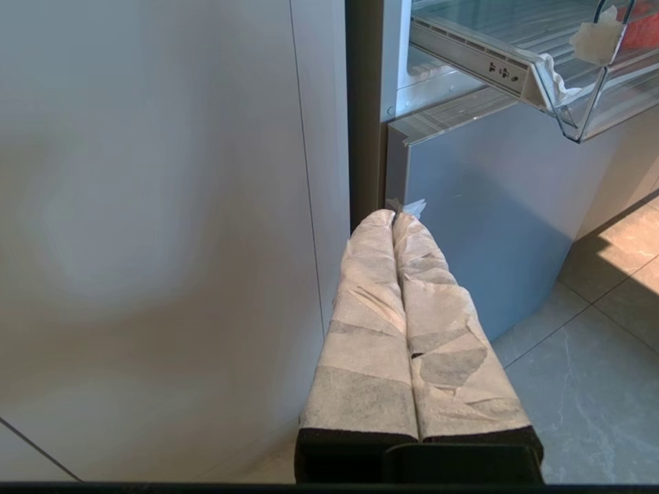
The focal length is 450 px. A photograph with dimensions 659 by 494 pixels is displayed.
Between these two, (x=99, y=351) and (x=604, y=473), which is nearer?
(x=99, y=351)

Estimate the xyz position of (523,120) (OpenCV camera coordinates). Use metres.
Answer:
(0.290, -0.191, 0.673)

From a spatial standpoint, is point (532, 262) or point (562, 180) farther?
point (532, 262)

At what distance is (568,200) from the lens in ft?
3.124

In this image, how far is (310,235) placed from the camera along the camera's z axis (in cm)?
69.7

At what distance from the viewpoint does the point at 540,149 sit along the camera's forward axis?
2.491ft

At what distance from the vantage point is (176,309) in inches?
25.00

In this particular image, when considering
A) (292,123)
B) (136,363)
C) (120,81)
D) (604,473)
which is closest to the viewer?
(120,81)

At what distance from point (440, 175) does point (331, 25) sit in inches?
9.74

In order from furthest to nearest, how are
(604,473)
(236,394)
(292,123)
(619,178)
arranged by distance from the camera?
(619,178) → (604,473) → (236,394) → (292,123)

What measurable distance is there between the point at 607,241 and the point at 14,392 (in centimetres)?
161.4

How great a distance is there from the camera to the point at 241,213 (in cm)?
59.8

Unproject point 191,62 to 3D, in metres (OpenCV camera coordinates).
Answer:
(-0.135, -0.181, 0.452)

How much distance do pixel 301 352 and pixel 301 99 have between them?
0.502 m

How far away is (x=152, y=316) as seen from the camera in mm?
618

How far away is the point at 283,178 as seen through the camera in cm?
60.2

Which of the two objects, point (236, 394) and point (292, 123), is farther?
point (236, 394)

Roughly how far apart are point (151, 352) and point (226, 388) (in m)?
0.198

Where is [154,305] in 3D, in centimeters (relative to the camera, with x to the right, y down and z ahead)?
(-23.1, 7.7, 60.9)

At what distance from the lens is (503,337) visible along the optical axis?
1254mm

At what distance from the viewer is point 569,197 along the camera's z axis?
3.108ft

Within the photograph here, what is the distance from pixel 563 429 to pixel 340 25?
41.37 inches

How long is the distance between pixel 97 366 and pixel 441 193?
0.532 m
